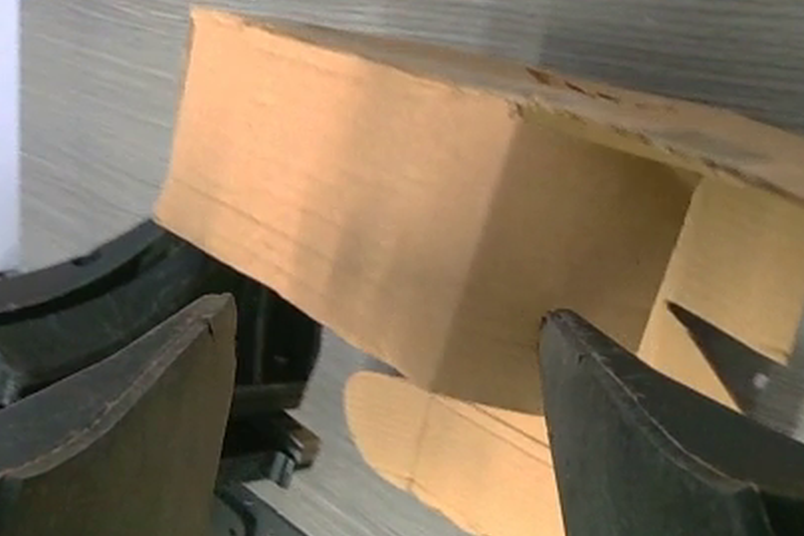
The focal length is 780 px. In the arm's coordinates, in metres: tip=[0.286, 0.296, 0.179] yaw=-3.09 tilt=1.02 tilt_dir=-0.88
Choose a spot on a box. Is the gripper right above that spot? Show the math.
Box: pixel (428, 196)
Spot straight below the gripper: (416, 310)
Error right in the image: about 0.001 m
Error up in the image: about 0.023 m
Image right, in the arm's axes = (cos(yaw), sin(yaw)) = (cos(-3.09), sin(-3.09)) = (-0.999, -0.052)
Image up, in the arm's axes = (-sin(yaw), cos(yaw)) = (0.052, -0.999)
Move = error right * image right + error up * image up = 0.001 * (-0.999, -0.052) + 0.023 * (0.052, -0.999) = (0.000, -0.023) m
Target = tip + move = (0.286, 0.296) + (0.000, -0.023) = (0.286, 0.273) m
Distance to move = sqrt(0.000^2 + (-0.023)^2) = 0.023 m
Lined up (within 0.02 m)? 0.023 >= 0.02, so no
